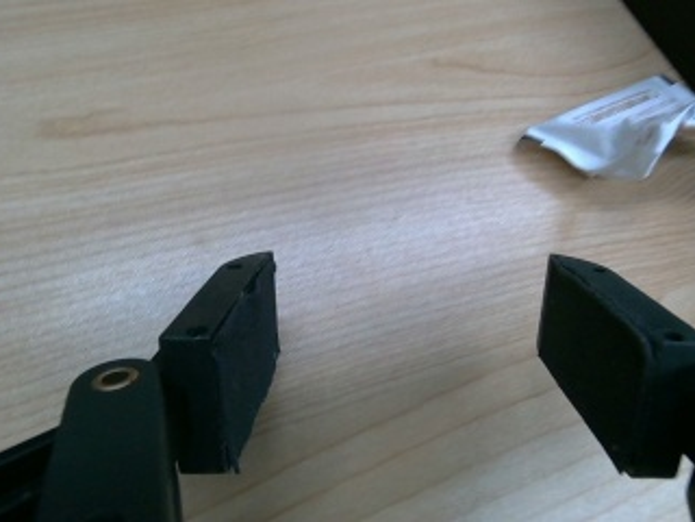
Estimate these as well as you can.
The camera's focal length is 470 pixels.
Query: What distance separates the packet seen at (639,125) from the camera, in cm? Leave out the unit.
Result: 12.5
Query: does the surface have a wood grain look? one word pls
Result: Yes
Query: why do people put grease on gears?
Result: It cuts friction and wear between the teeth as they mesh.
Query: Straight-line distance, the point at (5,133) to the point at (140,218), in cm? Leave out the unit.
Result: 4.3
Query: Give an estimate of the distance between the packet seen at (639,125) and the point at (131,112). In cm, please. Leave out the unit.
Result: 14.0
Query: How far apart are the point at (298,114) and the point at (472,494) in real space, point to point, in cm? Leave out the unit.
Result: 11.0
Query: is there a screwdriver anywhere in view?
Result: No, I don't see a screwdriver.
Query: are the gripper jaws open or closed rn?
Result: Open
